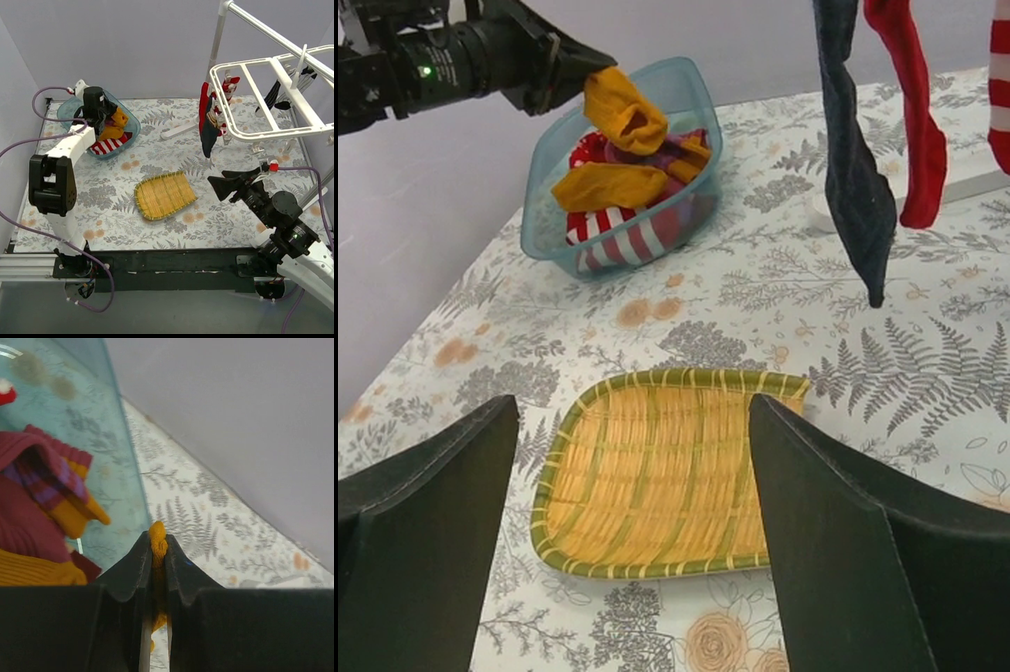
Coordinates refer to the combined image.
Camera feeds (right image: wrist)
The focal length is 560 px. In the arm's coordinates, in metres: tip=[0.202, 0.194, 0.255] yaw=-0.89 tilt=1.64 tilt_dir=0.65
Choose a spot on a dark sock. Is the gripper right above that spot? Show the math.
Dark sock: pixel (852, 163)
Spot straight below the gripper: (851, 647)
Gap right in the image ~ 0.080 m
Gap up in the image ~ 0.115 m
Image right, in the arm's axes = (cos(yaw), sin(yaw)) = (cos(-0.89), sin(-0.89)) = (0.629, -0.777)
Image up, in the arm's axes = (-sin(yaw), cos(yaw)) = (0.777, 0.629)
Move = gap right * image right + gap up * image up = 0.080 * (0.629, -0.777) + 0.115 * (0.777, 0.629) = (0.140, 0.010) m
Goal = tip + move = (0.202, 0.194) + (0.140, 0.010) = (0.342, 0.204) m
Distance to move = sqrt(0.140**2 + 0.010**2) = 0.140 m
Lined up (within 0.02 m)? 0.140 >= 0.02, so no
